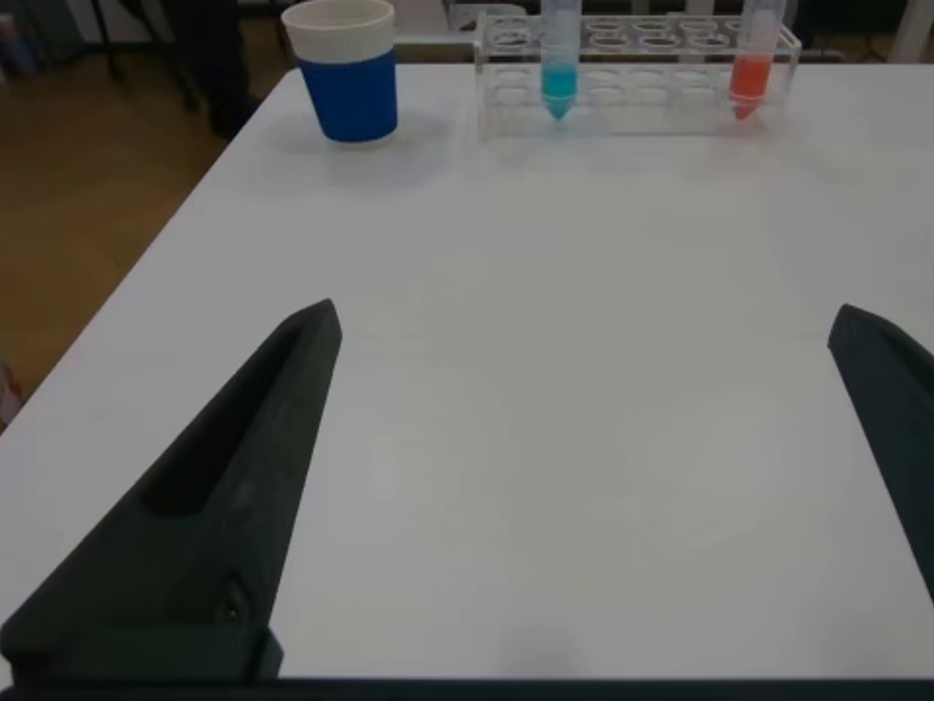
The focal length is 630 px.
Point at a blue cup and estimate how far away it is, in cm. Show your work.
Position in the image: (341, 30)
Endpoints: (301, 72), (393, 70)
Size in pixels = √((393 - 301)² + (72 - 70)²) = 92 px
Physical size ≈ 6.4 cm
Distance from the camera = focal length · physical size / size in pixels = 630 · 6.4 / 92 = 43.8 cm
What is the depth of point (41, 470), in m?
0.273
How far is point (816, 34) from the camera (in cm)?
286.4
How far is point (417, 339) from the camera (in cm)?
33.2
